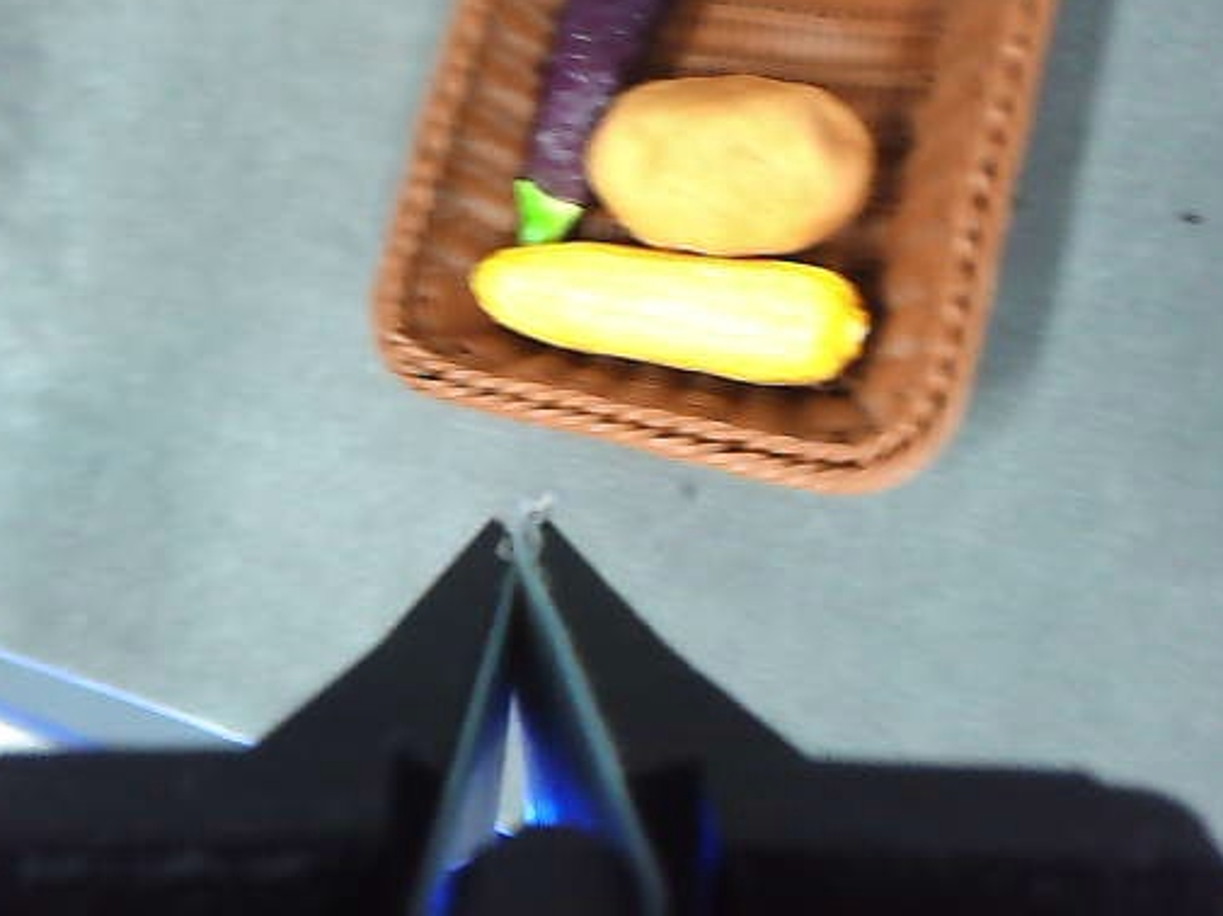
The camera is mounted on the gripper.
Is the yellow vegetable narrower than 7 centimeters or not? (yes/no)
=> Yes.
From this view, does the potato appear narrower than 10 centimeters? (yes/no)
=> Yes.
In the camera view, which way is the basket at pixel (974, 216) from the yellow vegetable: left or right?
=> Right.
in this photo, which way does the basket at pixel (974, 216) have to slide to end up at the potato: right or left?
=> Left.
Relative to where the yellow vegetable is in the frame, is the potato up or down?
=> Up.
